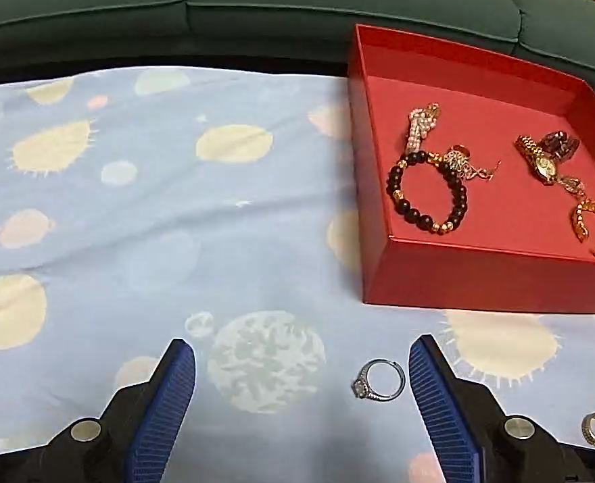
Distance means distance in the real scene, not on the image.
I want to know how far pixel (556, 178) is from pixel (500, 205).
Approx. 2.8 inches.
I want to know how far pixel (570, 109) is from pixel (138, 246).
Approx. 16.0 inches.
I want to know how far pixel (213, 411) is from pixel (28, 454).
Approx. 3.9 inches.
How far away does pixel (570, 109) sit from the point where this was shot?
Approx. 13.5 inches.
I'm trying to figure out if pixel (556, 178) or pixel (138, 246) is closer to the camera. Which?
Pixel (138, 246).
